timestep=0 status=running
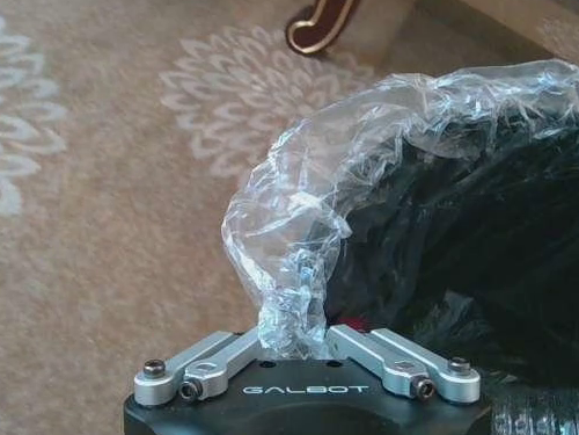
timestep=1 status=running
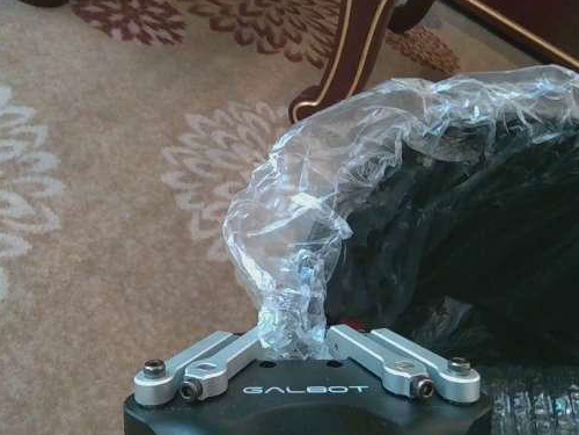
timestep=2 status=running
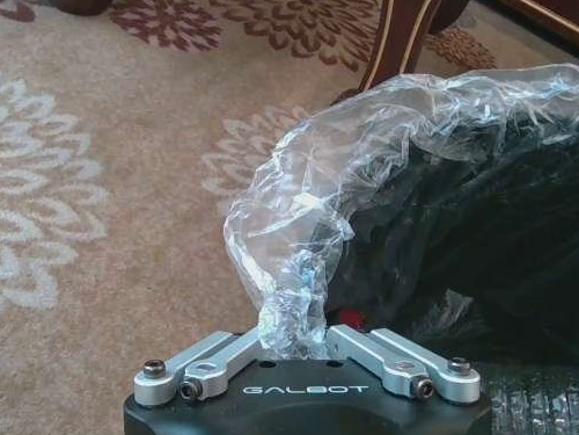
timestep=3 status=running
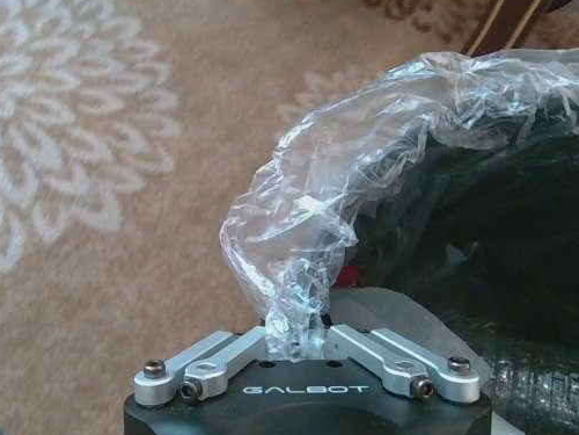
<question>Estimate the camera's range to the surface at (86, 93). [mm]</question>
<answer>525 mm</answer>
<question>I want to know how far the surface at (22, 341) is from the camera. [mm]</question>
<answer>371 mm</answer>
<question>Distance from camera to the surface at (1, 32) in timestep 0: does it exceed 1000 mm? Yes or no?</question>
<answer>no</answer>
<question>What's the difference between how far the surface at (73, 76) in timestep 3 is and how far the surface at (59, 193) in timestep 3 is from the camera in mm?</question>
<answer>80 mm</answer>
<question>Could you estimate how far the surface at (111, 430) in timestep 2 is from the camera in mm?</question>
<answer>398 mm</answer>
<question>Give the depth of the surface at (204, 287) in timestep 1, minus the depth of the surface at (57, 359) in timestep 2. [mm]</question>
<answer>127 mm</answer>
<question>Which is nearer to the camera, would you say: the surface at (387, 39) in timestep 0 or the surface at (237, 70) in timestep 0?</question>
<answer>the surface at (237, 70) in timestep 0</answer>
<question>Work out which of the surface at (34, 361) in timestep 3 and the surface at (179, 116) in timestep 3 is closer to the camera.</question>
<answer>the surface at (34, 361) in timestep 3</answer>
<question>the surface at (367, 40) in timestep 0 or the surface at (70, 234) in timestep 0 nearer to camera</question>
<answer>the surface at (70, 234) in timestep 0</answer>
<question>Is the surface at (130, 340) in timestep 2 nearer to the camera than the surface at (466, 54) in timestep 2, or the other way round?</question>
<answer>the surface at (130, 340) in timestep 2</answer>
